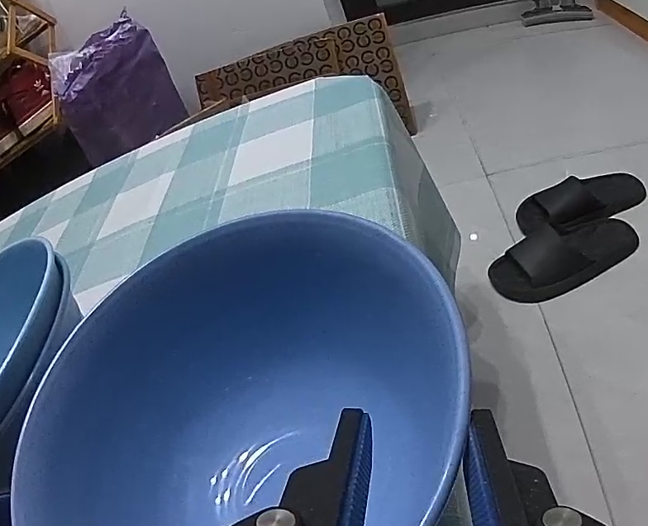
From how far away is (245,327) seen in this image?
21.4cm

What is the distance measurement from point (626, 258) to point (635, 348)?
0.190 meters

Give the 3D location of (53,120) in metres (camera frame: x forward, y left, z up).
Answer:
(1.044, 0.650, 0.340)

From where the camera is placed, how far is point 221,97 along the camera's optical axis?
1213mm

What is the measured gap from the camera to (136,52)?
3.315 feet

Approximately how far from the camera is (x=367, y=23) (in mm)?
1128

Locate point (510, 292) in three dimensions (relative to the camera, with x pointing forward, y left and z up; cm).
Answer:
(78.2, -30.0, -4.7)

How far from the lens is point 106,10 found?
1.093m

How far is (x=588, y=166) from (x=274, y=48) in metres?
0.787

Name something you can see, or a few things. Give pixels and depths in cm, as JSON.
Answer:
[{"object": "bowl", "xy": [226, 391], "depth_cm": 21.7}, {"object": "checked tablecloth", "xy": [259, 152], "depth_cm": 45.6}]

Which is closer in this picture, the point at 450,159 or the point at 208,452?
the point at 208,452

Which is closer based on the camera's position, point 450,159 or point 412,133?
point 450,159

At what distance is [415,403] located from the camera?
0.517ft

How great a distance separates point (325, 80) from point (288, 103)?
52 mm

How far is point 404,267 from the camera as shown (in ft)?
0.525

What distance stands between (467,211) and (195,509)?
890 millimetres

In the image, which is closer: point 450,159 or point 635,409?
point 635,409

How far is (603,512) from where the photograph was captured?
50.1 cm
